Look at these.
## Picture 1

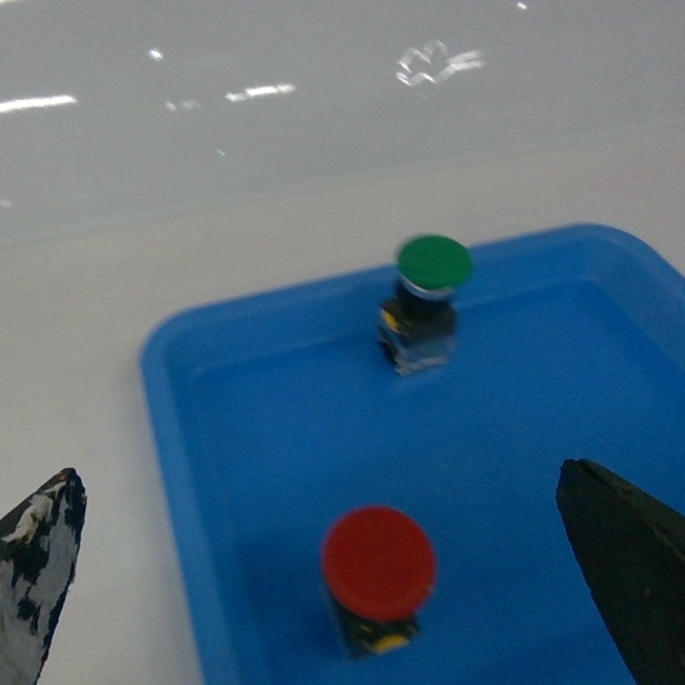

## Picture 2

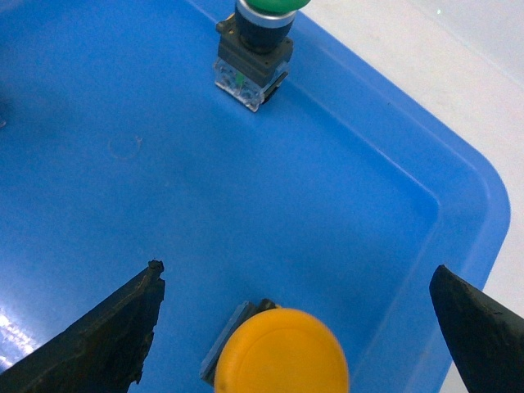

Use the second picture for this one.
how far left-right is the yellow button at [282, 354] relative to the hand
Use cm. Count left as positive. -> 0.5
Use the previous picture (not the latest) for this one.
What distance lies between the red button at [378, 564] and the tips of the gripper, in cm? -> 10.9
